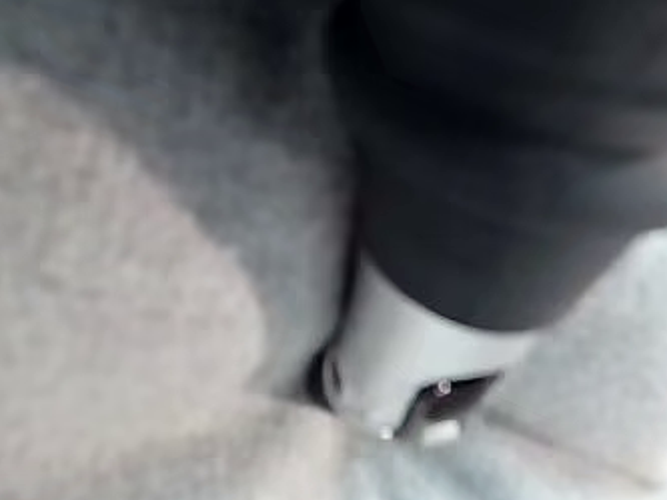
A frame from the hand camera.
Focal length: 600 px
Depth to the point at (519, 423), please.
About 4.2 inches
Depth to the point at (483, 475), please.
About 4.3 inches
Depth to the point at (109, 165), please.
About 2.9 inches
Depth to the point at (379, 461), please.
About 4.2 inches
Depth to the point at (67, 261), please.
About 2.9 inches
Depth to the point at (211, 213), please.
About 3.1 inches
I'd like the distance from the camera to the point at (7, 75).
About 2.6 inches
